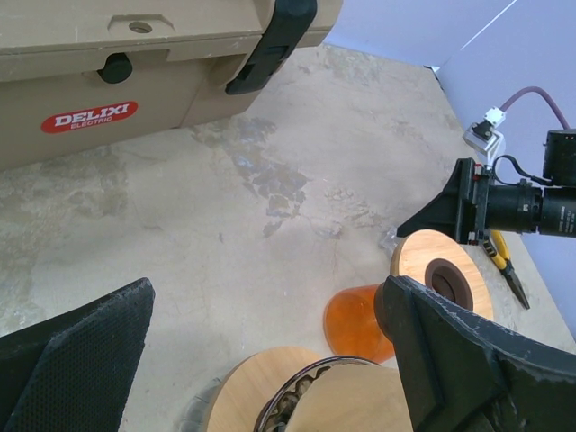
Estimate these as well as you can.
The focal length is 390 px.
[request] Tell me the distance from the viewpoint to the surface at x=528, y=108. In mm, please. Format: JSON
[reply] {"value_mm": 778}
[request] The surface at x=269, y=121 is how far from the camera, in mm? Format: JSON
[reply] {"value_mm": 526}
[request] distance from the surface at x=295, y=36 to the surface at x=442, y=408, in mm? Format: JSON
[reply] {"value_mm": 310}
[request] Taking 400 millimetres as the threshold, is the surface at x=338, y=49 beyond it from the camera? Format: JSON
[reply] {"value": true}
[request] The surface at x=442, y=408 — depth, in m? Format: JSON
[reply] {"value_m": 0.096}
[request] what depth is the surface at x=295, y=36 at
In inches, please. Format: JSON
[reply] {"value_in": 13.0}
